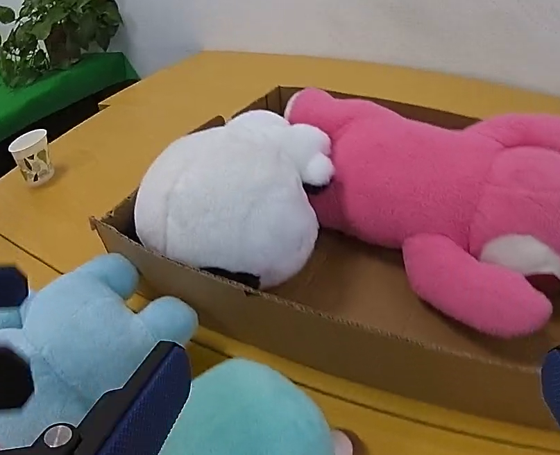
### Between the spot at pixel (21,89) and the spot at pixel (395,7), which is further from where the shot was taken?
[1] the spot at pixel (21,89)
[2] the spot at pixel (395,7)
1

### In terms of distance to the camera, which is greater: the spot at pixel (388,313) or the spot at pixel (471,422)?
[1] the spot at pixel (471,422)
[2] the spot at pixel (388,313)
2

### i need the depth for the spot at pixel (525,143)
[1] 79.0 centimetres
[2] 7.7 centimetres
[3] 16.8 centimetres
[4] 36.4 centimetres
4

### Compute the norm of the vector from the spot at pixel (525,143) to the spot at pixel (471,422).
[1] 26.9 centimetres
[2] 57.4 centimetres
1

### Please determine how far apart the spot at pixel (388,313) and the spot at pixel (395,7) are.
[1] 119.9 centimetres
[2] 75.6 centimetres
2

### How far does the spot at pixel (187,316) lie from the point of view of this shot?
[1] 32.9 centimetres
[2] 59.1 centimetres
1

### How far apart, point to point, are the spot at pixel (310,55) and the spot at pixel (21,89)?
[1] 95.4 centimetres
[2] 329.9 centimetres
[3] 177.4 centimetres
1

